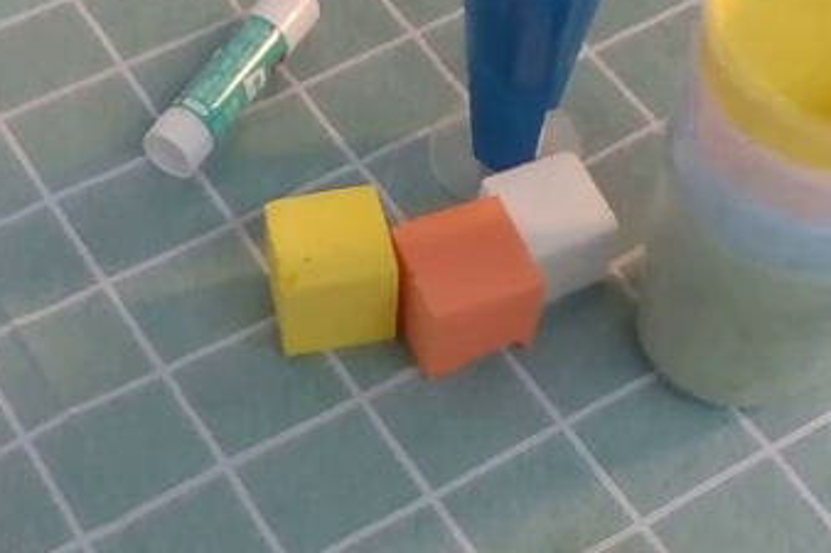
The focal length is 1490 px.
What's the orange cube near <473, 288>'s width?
approximately 0.041 m
